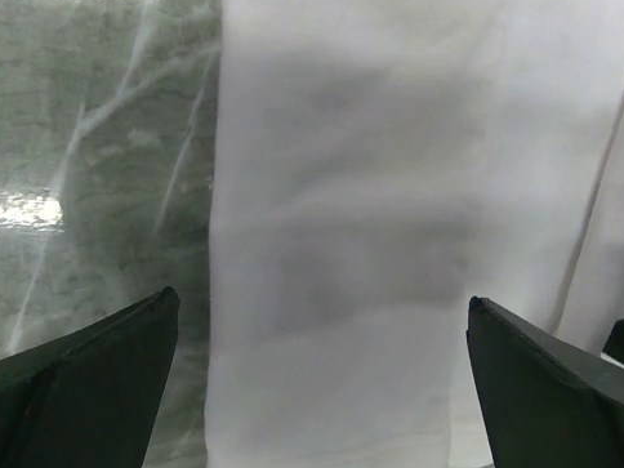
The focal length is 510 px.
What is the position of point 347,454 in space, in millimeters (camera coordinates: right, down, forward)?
(15, 91, 204)

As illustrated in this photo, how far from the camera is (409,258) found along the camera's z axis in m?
0.190

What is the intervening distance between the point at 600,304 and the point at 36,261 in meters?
0.227

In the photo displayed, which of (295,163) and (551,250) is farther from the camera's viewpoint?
(551,250)

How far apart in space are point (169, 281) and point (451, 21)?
0.417ft

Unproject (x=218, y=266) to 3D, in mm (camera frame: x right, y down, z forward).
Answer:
(-31, 11, 171)

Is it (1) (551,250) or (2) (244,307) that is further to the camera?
(1) (551,250)

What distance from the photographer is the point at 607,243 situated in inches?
8.40

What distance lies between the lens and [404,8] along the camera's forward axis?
6.31 inches

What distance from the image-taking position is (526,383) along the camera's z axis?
0.099 m

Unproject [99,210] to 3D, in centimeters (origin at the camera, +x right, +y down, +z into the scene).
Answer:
(-6.4, -0.7, 15.7)

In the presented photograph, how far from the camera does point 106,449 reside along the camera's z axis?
0.351ft

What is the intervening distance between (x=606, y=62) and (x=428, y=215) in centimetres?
9.0

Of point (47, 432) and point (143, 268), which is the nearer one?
point (47, 432)

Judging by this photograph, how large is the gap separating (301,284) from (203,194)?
0.154 feet

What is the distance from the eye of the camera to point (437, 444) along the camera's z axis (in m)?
0.213

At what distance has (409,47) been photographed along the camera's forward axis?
6.48 inches

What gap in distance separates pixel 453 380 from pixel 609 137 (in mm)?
119

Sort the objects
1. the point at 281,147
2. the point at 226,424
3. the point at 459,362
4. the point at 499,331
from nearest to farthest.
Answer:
the point at 499,331, the point at 281,147, the point at 226,424, the point at 459,362

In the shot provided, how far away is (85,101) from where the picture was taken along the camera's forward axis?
146 mm

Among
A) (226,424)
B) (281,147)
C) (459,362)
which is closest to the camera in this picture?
(281,147)

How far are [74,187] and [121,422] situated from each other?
2.88 inches

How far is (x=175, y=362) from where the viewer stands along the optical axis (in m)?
0.179
